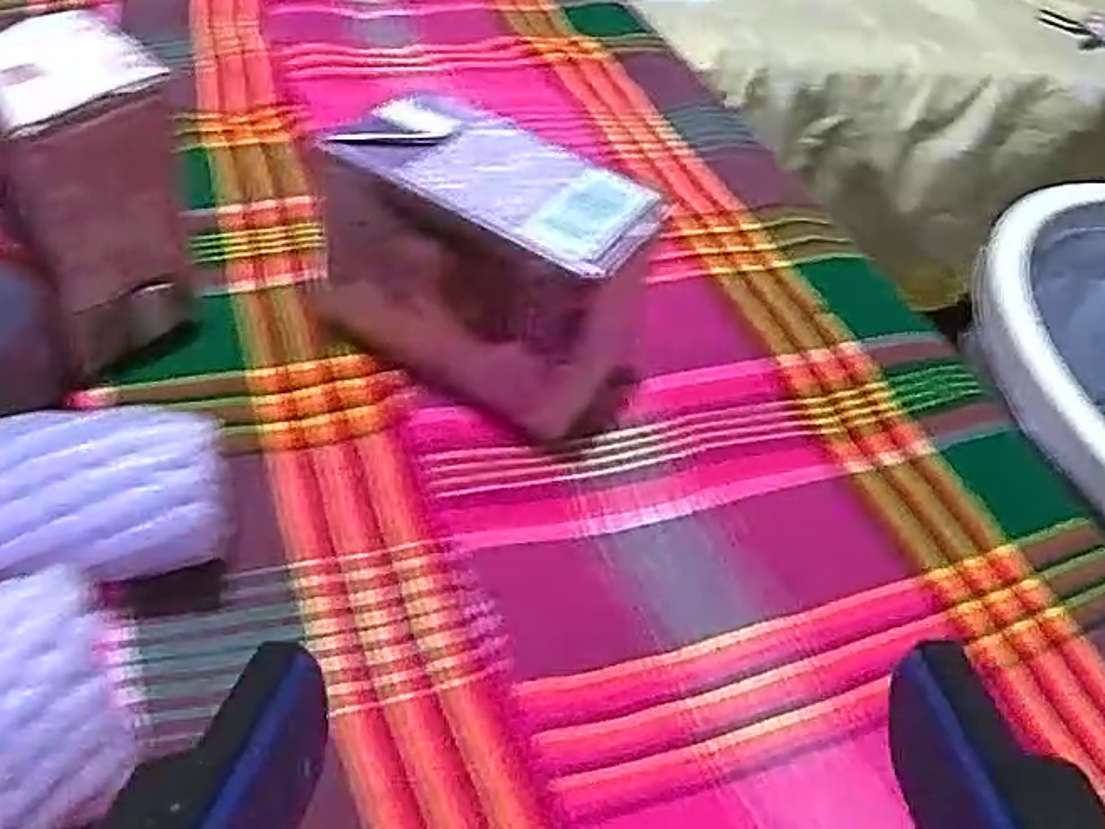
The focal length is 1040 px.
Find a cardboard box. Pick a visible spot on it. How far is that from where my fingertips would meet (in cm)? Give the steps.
Where the fingertips would meet: pixel (603, 659), depth ~ 13.1 cm
Cardboard box: pixel (483, 256), depth ~ 21.1 cm
Forward = object depth - fingertip depth = 21.1 - 13.1 = 8.0 cm
Right of the fingertips ~ -2.5 cm
Down from the fingertips ~ -6.2 cm
Total distance = sqrt(forward**2 + right**2 + down**2) = sqrt(8.0**2 + (-2.5)**2 + (-6.2)**2) = 10.4 cm
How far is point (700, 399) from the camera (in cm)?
25.6
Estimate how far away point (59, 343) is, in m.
0.209
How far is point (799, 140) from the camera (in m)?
0.664
